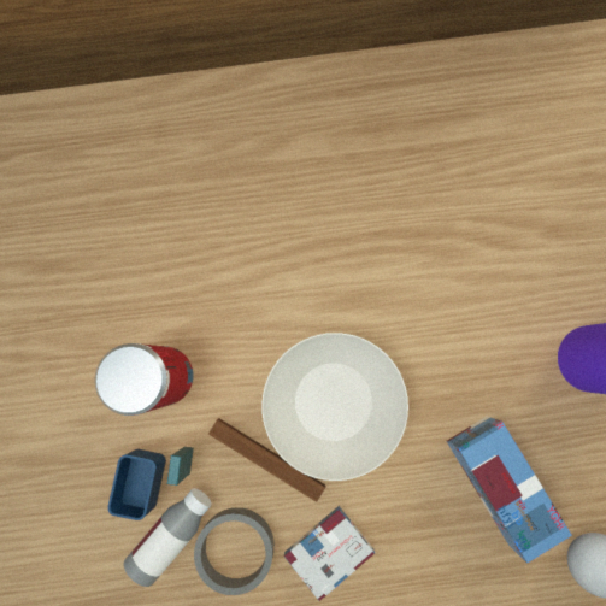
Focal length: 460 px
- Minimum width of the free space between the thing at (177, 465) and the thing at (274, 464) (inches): 1.1 in
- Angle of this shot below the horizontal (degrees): 83°
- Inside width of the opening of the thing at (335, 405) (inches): 6.4 in
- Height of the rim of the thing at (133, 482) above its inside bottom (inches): 1.3 in
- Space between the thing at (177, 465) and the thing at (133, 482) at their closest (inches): 0.8 in
